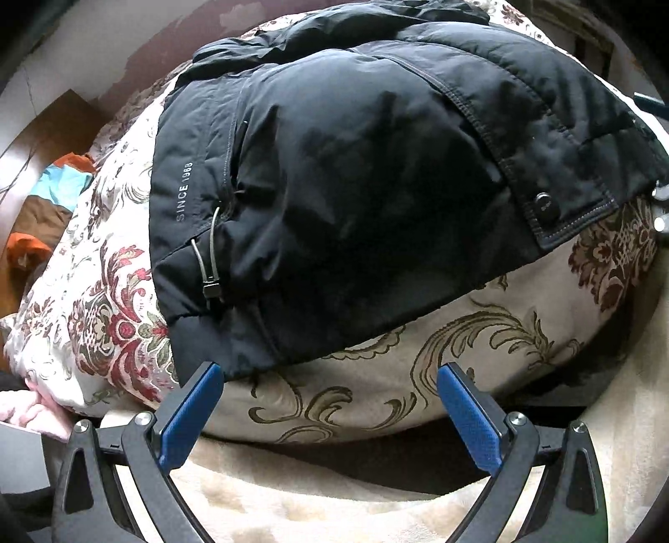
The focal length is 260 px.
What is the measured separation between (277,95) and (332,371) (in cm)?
16.6

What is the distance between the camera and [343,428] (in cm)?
15.6

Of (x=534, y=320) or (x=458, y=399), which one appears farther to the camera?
(x=534, y=320)

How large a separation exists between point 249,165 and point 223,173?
0.065ft

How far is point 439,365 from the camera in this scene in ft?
0.453

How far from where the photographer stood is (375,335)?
4.35 inches

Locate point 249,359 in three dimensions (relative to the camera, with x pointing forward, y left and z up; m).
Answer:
(0.117, 0.040, -0.034)

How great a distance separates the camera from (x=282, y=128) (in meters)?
0.109

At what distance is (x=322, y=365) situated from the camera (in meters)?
0.144

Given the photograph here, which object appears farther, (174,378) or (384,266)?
(174,378)

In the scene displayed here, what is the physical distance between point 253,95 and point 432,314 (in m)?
0.184

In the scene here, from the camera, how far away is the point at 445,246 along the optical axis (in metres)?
0.100

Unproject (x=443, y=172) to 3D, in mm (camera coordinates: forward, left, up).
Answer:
(92, -47, 49)

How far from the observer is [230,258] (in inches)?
4.82

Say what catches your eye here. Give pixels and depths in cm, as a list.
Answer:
- black padded jacket (342, 176): 10.1 cm
- toggle (212, 290): 11.9 cm
- round black snap button (543, 207): 7.8 cm

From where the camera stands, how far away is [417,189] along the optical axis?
0.096 metres

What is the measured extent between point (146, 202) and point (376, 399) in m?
0.235

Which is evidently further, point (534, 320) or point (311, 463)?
point (311, 463)
